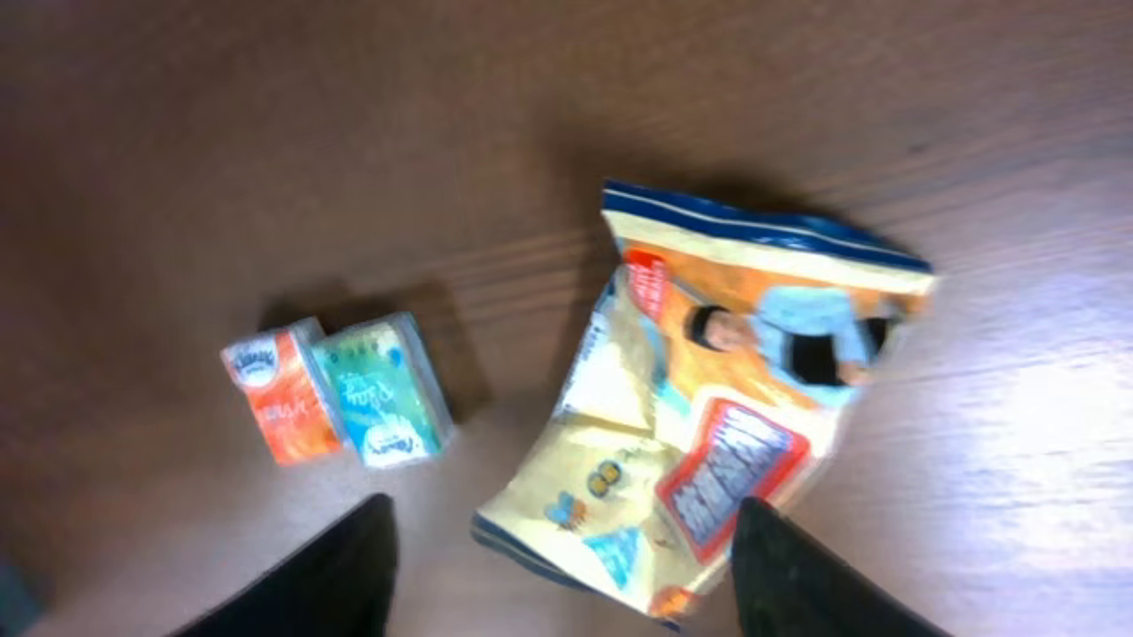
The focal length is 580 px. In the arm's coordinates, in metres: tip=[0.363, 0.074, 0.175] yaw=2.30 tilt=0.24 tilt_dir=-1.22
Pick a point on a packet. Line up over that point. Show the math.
Packet: at (756, 306)
Where the gripper would land: (641, 298)
Error right in the picture ≈ 0.041 m
Error up in the picture ≈ -0.001 m
Picture right, in the arm's axes = (cos(yaw), sin(yaw)) = (cos(2.30), sin(2.30)) = (-0.666, 0.746)
Picture up, in the arm's axes = (-sin(yaw), cos(yaw)) = (-0.746, -0.666)
Move = error right · picture right + error up · picture up = 0.041 · (-0.666, 0.746) + (-0.001) · (-0.746, -0.666) = (-0.027, 0.031) m
Goal = tip + move = (0.363, 0.074) + (-0.027, 0.031) = (0.336, 0.105) m
Length of the move = √((-0.027)² + 0.031²) = 0.041 m
Already lined up (within 0.02 m)? 0.041 ≥ 0.02, so no
